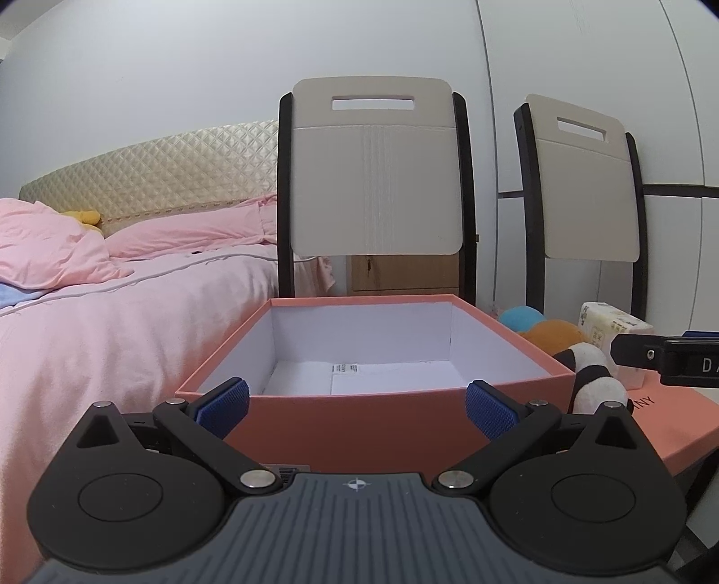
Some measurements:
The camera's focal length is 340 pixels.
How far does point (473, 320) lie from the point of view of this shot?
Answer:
44.8 centimetres
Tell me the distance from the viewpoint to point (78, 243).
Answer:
59.7 centimetres
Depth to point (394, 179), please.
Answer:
55.3 centimetres
